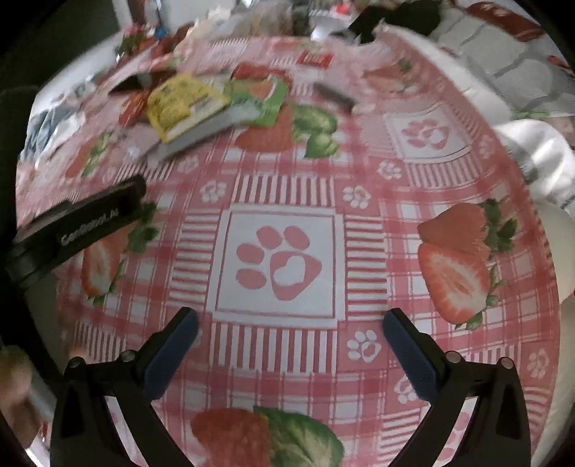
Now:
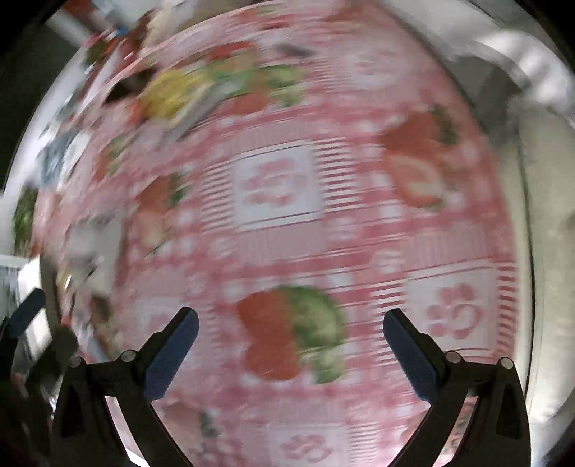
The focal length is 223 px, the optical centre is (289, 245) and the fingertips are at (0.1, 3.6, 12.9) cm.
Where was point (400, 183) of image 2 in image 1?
[436, 291]
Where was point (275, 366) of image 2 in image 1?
out of view
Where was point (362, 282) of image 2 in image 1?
[374, 413]
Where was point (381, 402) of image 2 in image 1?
out of view
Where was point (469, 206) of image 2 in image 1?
[509, 326]
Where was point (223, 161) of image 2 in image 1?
[217, 207]
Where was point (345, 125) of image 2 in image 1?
[381, 202]
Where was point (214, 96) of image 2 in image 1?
[227, 119]
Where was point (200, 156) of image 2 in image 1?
[189, 190]
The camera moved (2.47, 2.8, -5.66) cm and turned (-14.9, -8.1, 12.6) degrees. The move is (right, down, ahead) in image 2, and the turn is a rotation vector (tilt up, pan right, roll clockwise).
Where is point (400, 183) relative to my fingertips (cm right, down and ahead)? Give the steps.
In image 1: (436, 291)
Lens distortion: too large to triangulate
Depth ~ 16.6 cm
Right of the camera ~ 9.4 cm
Down from the camera ~ -5.2 cm
From the fingertips = (right, down, depth) - fingertips = (9.4, -5.2, 16.6) - (0.1, 3.6, 12.9) = (9.3, -8.8, 3.7) cm
Would closing now pinch that exact spot? no
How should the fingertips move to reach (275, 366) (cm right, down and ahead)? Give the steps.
In image 1: out of view, so can't triangulate
Depth ~ 16.9 cm
Right of the camera ~ -1.2 cm
Down from the camera ~ 10.2 cm
From the fingertips = (right, down, depth) - fingertips = (-1.2, 10.2, 16.9) - (0.1, 3.6, 12.9) = (-1.3, 6.6, 4.0) cm
Would closing now pinch that exact spot? no
